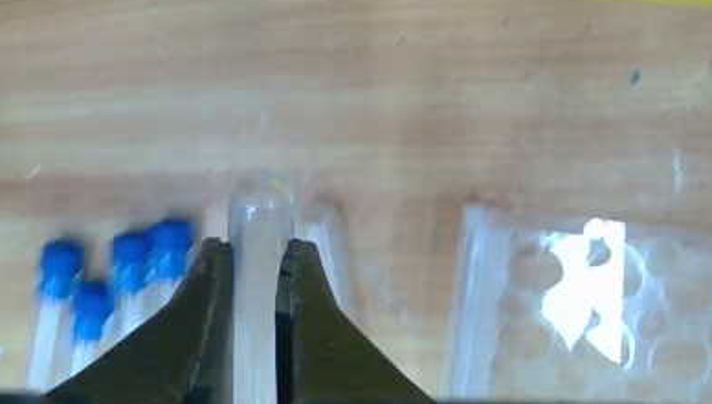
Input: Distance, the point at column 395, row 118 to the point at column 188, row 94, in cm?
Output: 6.4 centimetres.
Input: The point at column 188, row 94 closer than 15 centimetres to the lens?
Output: No.
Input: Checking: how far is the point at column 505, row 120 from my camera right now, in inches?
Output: 9.1 inches.
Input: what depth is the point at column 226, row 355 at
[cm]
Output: 9.5 centimetres.
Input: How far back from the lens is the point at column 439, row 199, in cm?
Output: 23.6 centimetres.
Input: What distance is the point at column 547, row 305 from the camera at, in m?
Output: 0.238 metres.
